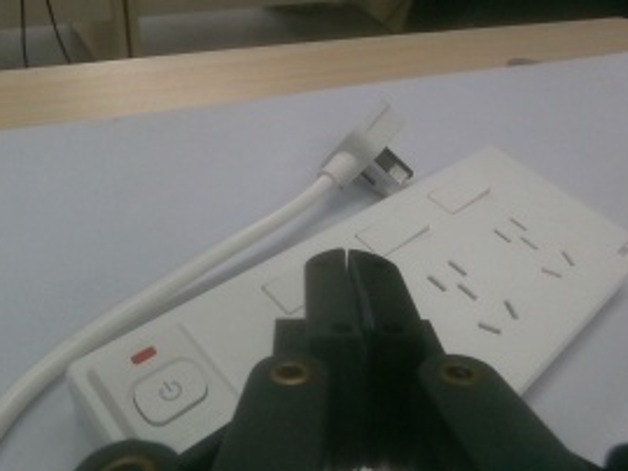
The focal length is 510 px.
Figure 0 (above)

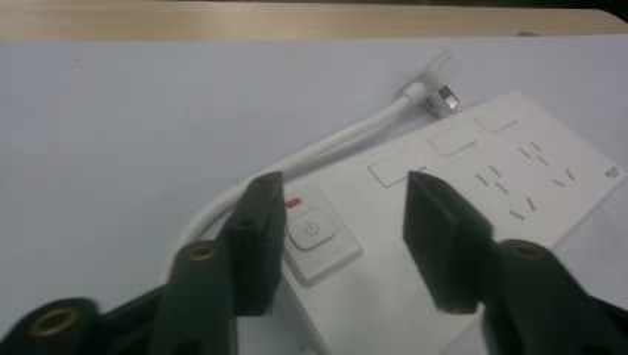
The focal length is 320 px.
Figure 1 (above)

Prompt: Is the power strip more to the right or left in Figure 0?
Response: Right

